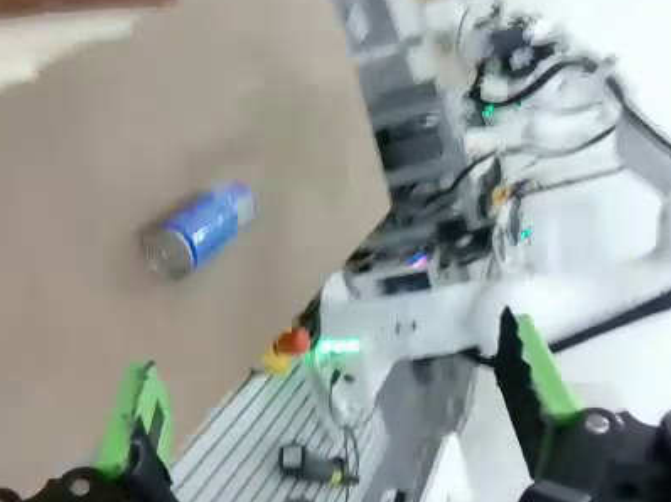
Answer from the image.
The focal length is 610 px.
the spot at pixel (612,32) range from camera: 3.677 metres.
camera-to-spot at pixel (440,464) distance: 1.298 metres.
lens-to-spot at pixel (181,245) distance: 0.529 metres.
